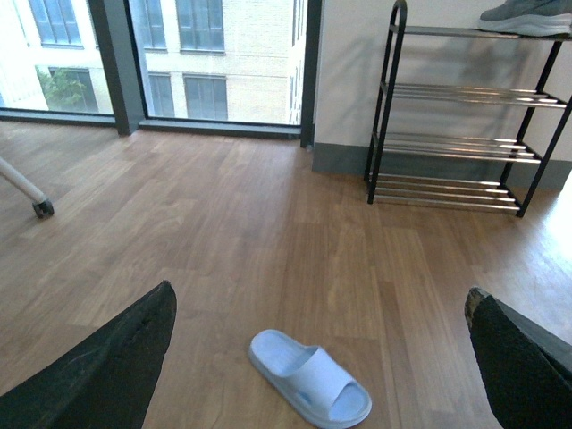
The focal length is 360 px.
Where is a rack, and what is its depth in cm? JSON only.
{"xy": [463, 198], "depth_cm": 122.0}
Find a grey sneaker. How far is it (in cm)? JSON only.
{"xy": [521, 17], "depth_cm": 86.0}
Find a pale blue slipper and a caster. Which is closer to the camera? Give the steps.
Pale blue slipper: at (316, 386), depth ≈ 57.4 cm
Caster: at (45, 209), depth ≈ 110.6 cm
Depths: 57.4 < 110.6
Answer: pale blue slipper
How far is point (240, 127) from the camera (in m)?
1.799
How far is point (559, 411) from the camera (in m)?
0.068
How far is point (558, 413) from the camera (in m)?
0.068
